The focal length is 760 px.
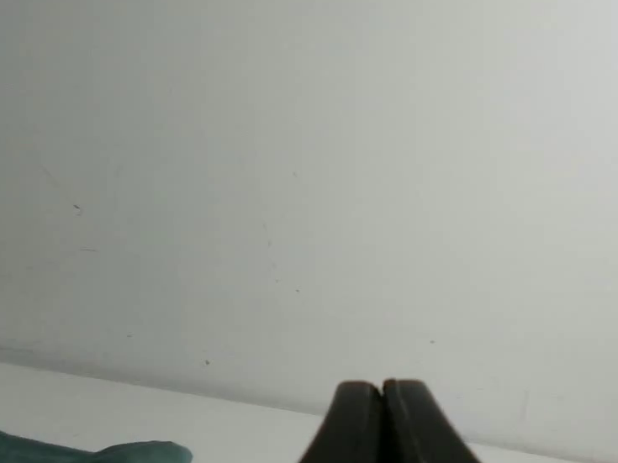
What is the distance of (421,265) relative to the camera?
770 millimetres

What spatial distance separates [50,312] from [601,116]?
2.002ft

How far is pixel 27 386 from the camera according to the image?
809 millimetres

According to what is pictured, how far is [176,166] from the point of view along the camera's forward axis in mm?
785

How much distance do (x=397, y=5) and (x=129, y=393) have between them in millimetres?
481

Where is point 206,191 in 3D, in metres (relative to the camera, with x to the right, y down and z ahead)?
(-0.104, -0.041, 0.788)

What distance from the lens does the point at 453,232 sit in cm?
75.4

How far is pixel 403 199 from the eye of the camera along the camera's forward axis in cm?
75.4

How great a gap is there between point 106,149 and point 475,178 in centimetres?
37.3

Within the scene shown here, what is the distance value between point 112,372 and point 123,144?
0.260 metres

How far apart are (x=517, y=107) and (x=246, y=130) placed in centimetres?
26.3

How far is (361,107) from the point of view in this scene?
0.733 meters

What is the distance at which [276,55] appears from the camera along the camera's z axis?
0.733 metres

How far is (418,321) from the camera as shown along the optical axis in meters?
0.789

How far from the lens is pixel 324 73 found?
730 mm

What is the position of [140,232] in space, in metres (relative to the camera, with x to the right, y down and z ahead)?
(-0.176, 0.001, 0.814)

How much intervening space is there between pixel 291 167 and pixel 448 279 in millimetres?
196

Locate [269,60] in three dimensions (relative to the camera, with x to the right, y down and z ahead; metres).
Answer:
(-0.037, -0.163, 0.736)
